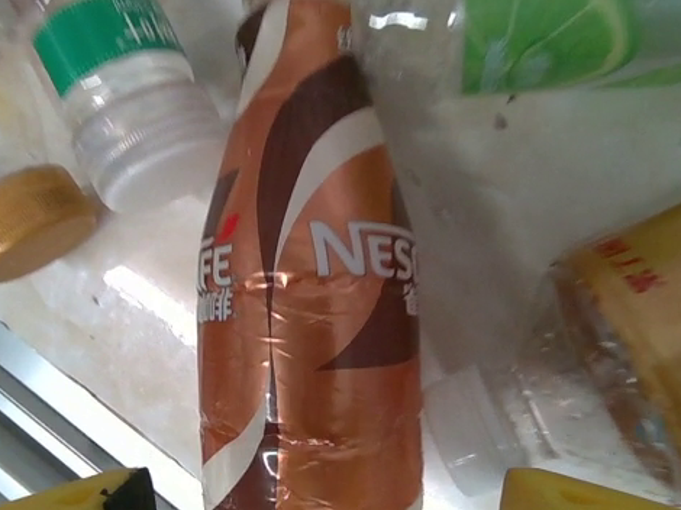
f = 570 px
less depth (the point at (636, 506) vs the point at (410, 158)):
the point at (636, 506)
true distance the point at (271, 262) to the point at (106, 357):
10.5 cm
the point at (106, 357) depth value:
19.8 cm
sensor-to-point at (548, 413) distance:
12.9 cm
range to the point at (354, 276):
12.6 cm
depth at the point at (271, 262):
12.6 cm
